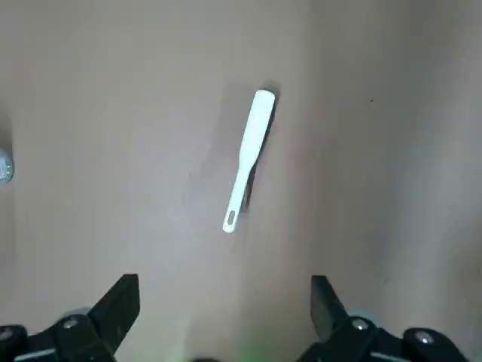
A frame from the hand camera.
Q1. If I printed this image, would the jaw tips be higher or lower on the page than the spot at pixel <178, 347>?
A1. higher

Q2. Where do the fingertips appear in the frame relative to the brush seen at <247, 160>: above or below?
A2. below

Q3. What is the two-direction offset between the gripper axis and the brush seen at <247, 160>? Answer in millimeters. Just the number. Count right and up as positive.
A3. (11, 46)

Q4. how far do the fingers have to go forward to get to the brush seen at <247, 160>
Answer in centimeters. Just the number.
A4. 42.6

